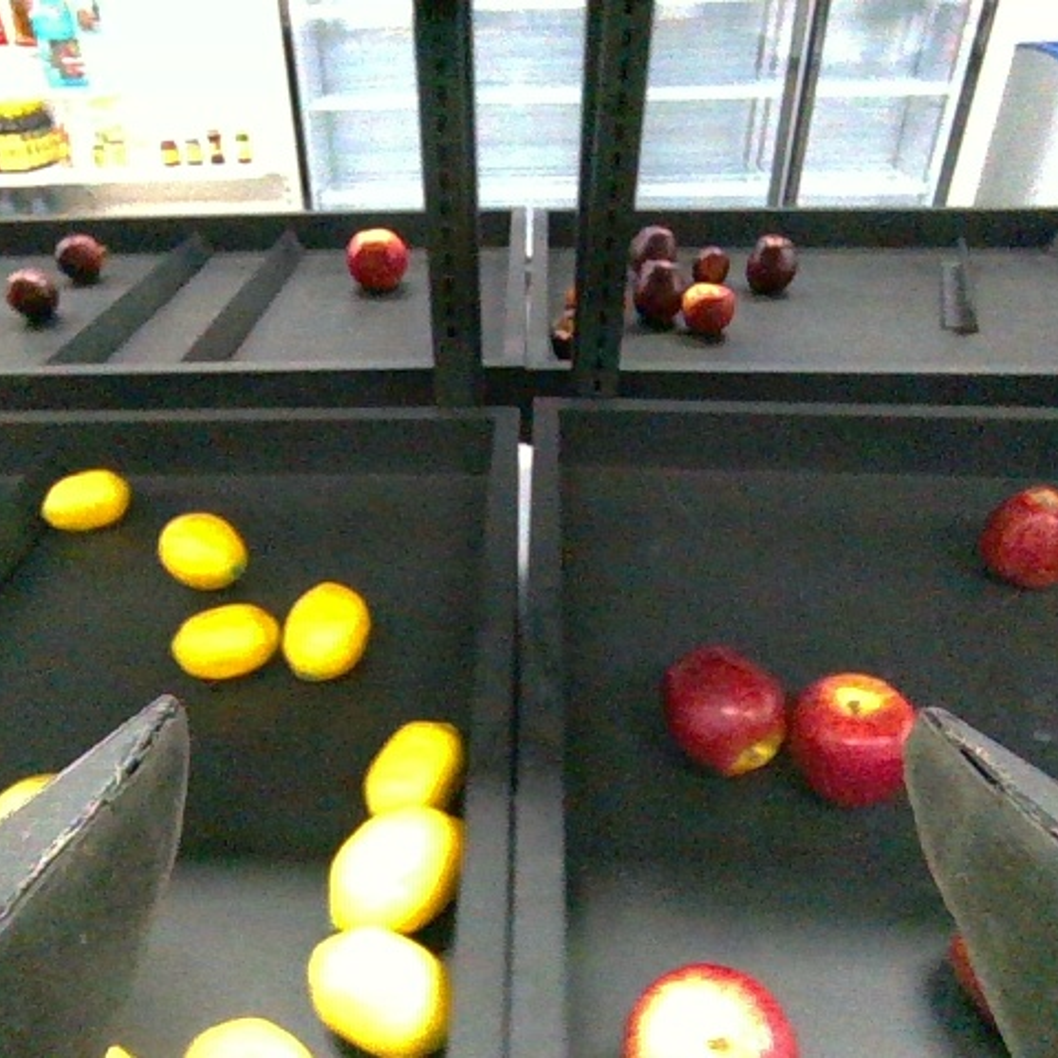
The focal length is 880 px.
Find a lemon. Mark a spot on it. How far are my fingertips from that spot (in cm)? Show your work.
Where the fingertips would meet: at (543, 736), depth ~ 10.0 cm
Lemon: at (201, 549), depth ~ 78.7 cm
Ahead = object depth - fingertip depth = 78.7 - 10.0 = 68.7 cm
Right of the fingertips ~ -25.3 cm
Down from the fingertips ~ -1.3 cm
Total distance = sqrt(ahead**2 + right**2 + down**2) = sqrt(68.7**2 + (-25.3)**2 + (-1.3)**2) = 73.2 cm
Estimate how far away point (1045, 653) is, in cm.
71.7
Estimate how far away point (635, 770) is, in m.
0.617
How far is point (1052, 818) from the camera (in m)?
0.079
